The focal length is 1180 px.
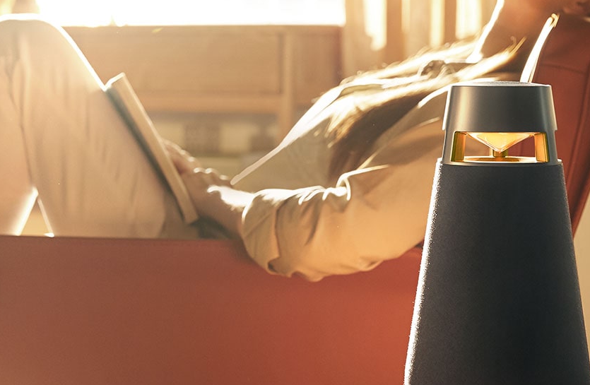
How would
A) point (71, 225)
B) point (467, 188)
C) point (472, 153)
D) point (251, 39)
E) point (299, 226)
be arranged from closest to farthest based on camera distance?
point (467, 188) → point (299, 226) → point (71, 225) → point (472, 153) → point (251, 39)

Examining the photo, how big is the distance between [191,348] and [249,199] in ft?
0.99

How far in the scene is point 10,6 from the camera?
3.77 metres

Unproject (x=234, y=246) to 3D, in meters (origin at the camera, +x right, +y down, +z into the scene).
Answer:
(-0.07, 0.06, 1.31)

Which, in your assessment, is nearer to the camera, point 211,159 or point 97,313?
point 97,313

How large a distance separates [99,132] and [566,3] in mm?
684

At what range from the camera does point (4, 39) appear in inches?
56.4

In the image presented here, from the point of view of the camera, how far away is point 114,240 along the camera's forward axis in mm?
1311

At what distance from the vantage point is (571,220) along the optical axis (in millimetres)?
1427

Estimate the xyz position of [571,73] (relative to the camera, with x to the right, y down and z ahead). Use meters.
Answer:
(0.29, -0.13, 1.28)

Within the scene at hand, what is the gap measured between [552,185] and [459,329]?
129 mm

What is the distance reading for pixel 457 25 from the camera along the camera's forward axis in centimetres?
325

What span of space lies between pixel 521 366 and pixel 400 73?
1064mm

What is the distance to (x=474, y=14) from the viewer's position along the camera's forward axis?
10.5 feet

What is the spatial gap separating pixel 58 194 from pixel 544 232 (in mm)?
765

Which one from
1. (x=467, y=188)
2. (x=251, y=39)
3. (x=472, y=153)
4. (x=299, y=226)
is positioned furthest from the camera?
(x=251, y=39)

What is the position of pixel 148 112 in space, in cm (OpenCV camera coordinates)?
(-43, -24, 349)

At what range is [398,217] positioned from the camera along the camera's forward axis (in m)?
1.27

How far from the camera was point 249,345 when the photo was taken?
131 cm

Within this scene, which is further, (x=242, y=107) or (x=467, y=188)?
(x=242, y=107)

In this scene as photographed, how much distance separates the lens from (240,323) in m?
1.31

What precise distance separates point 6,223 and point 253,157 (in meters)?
2.04

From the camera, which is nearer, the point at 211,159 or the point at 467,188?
the point at 467,188
